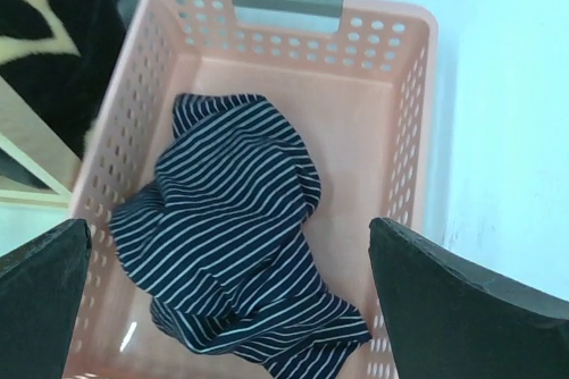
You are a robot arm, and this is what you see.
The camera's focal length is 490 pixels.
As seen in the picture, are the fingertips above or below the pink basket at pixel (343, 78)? In the picture, the fingertips are below the pink basket at pixel (343, 78).
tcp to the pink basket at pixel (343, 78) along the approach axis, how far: 23.7 cm from the fingertips.
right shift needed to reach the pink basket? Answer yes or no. yes
